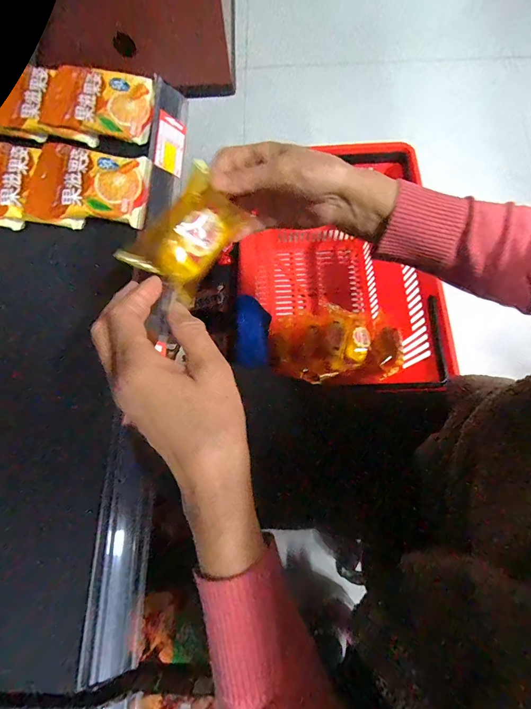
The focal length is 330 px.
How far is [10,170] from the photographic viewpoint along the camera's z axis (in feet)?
1.242

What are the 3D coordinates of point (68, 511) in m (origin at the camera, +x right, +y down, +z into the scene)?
(-0.268, 0.213, 0.451)

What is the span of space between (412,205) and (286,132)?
89.2 centimetres

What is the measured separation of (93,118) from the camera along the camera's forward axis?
1.350 ft

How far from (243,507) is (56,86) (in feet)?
1.795

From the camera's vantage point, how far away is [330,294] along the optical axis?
31.41 inches

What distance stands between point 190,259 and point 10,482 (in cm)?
39.0

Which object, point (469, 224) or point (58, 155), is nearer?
point (469, 224)

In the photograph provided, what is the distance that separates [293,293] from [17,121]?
55.6 cm

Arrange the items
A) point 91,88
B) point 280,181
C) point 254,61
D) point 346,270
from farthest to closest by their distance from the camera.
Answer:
1. point 254,61
2. point 346,270
3. point 91,88
4. point 280,181

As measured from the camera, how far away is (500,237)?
0.296 m

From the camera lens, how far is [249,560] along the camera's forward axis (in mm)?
199

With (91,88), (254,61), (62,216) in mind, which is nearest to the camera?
(62,216)

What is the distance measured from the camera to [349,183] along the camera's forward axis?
29.8 centimetres

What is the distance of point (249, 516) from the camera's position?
0.677 ft

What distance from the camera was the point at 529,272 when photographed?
0.982 ft

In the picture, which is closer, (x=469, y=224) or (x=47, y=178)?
(x=469, y=224)

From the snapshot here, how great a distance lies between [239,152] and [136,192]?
0.475 ft

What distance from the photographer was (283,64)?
0.843 metres

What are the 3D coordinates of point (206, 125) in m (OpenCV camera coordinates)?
(-0.191, -0.745, 1.084)

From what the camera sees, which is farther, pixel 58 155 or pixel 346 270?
pixel 346 270

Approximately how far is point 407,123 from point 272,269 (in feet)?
1.532

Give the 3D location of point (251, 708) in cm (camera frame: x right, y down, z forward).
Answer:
(-0.7, 19.2, 18.1)
